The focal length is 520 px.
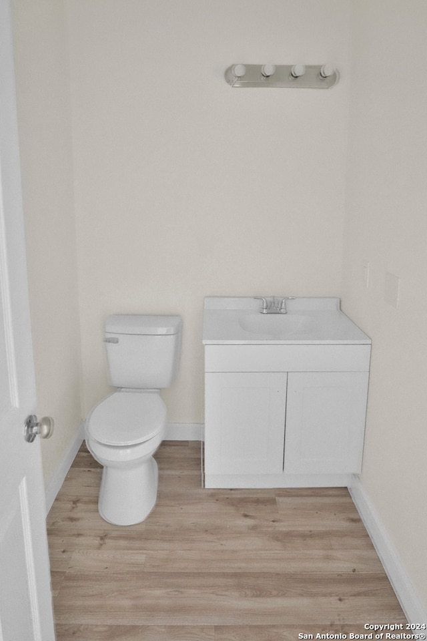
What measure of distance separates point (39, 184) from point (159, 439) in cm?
124

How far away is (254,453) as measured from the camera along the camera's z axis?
98.0 inches

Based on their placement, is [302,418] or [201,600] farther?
[302,418]

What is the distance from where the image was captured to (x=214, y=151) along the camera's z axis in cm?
274

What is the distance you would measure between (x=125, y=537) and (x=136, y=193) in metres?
1.70

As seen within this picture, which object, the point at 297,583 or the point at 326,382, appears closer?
the point at 297,583

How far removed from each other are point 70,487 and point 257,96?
2.19 metres

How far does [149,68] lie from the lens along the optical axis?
265 centimetres

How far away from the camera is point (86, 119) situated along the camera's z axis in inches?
106

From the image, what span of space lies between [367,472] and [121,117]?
2.12 meters

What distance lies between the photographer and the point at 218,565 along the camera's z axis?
2.10 meters

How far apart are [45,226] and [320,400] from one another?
4.90ft

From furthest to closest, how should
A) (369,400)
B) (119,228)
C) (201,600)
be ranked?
(119,228) → (369,400) → (201,600)

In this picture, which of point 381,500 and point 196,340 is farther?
point 196,340

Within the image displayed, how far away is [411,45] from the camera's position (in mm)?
1869

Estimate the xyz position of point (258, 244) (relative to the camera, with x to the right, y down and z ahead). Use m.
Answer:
(0.25, -0.41, 2.85)

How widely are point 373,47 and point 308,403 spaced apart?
161 cm

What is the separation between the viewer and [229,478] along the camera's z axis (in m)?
2.60

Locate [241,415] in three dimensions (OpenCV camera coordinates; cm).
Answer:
(13, 44, 245)

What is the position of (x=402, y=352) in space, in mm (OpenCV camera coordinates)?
(715, 120, 1978)

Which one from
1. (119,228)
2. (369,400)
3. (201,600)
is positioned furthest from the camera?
(119,228)

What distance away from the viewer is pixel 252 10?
2.59m

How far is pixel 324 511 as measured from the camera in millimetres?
2438
